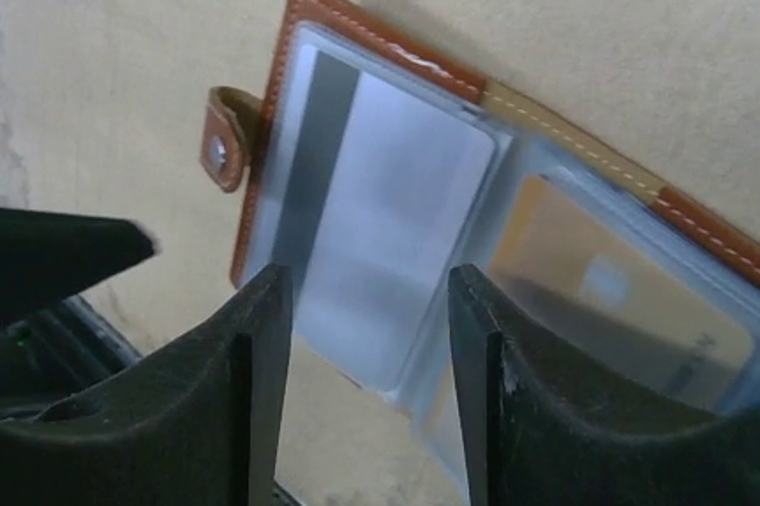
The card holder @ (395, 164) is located 3 centimetres from the end effector's fingertips.
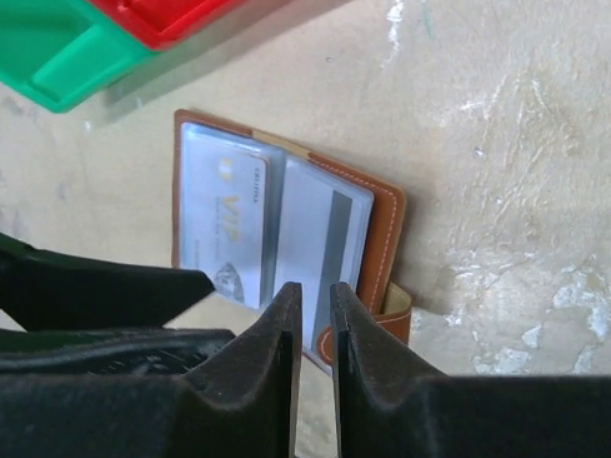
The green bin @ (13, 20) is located 28 centimetres from the end effector's fingertips.
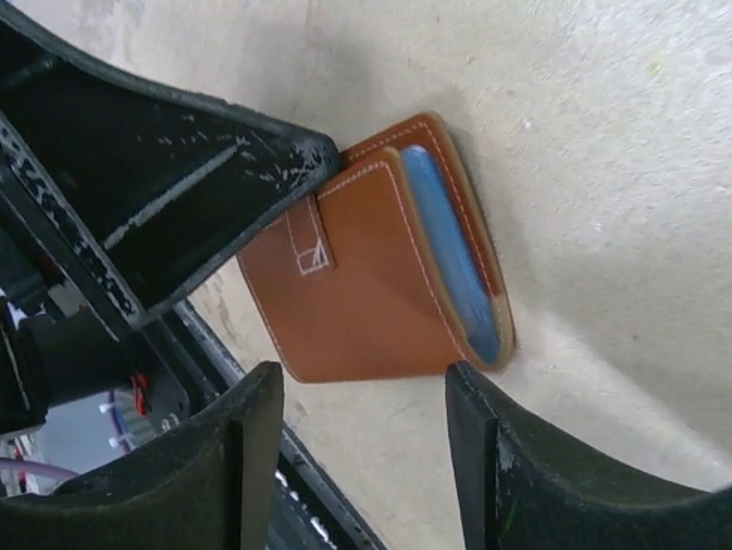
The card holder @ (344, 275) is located 5 centimetres from the end effector's fingertips.
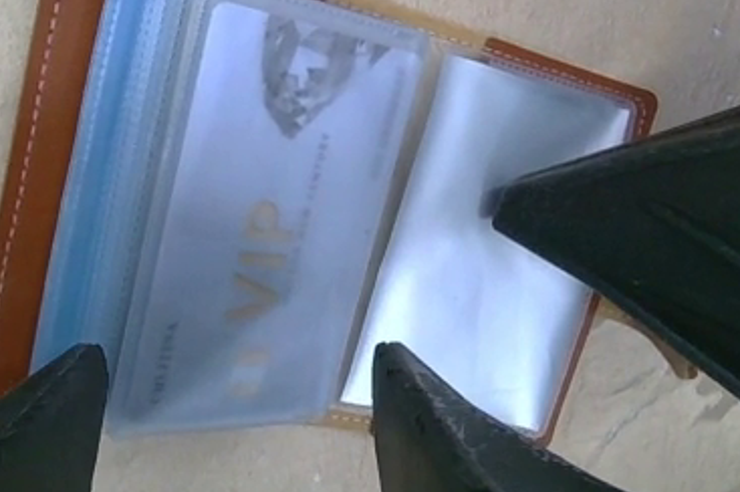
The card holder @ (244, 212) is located 3 centimetres from the end effector's fingertips.
